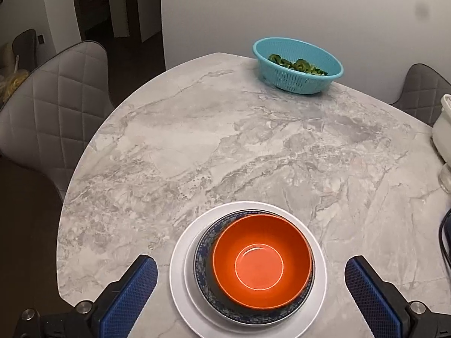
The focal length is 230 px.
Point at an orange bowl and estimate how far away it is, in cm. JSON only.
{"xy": [261, 255], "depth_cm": 28.8}
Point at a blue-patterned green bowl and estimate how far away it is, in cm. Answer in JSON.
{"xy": [242, 315], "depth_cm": 23.8}
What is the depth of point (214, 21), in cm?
90.7
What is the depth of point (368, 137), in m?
0.528
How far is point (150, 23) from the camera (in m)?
2.037
